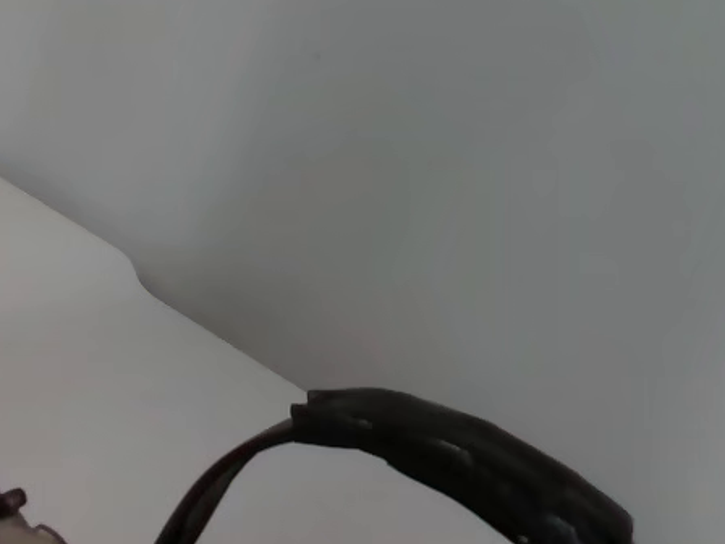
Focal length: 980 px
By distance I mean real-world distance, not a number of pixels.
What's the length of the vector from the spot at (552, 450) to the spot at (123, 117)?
13 inches
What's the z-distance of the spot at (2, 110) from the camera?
26 inches
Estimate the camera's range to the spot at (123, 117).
24 inches
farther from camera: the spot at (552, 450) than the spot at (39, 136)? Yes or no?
no
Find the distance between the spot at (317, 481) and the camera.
17 inches
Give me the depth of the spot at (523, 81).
18 inches
